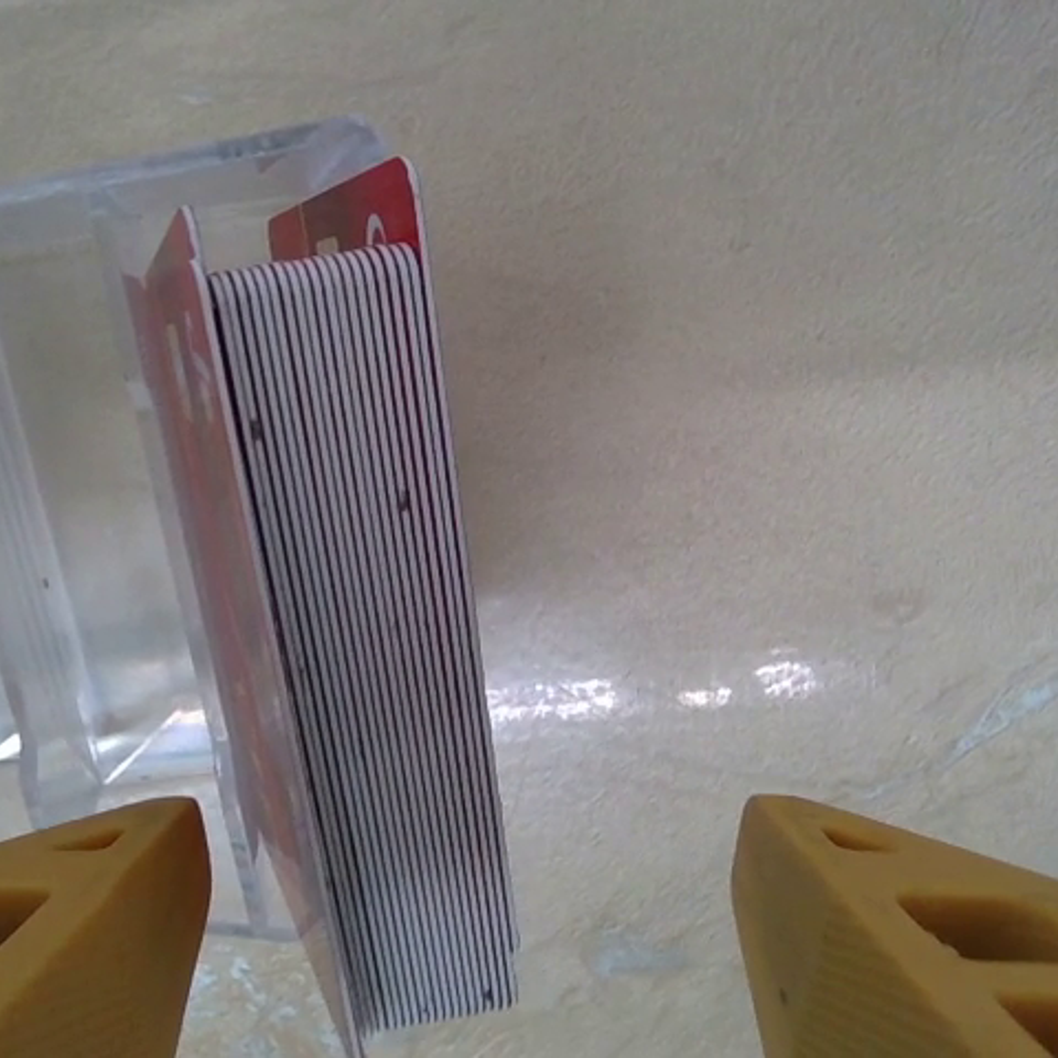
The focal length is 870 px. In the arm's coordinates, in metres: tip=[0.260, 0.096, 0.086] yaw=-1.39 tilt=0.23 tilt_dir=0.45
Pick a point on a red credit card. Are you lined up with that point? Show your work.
Red credit card: pixel (366, 210)
Going straight down, the gripper lands at: (472, 836)
Offset right in the image ≈ -0.011 m
Offset up in the image ≈ 0.065 m
Image right, in the arm's axes = (cos(yaw), sin(yaw)) = (cos(-1.39), sin(-1.39)) = (0.180, -0.984)
Image up, in the arm's axes = (-sin(yaw), cos(yaw)) = (0.984, 0.180)
Move = offset right × image right + offset up × image up = -0.011 × (0.180, -0.984) + 0.065 × (0.984, 0.180) = (0.062, 0.023) m
New position = tip + move = (0.260, 0.096) + (0.062, 0.023) = (0.322, 0.119) m
Distance to move = √(0.062² + 0.023²) = 0.066 m
Lined up (within 0.02 m)? 0.066 ≥ 0.02, so no
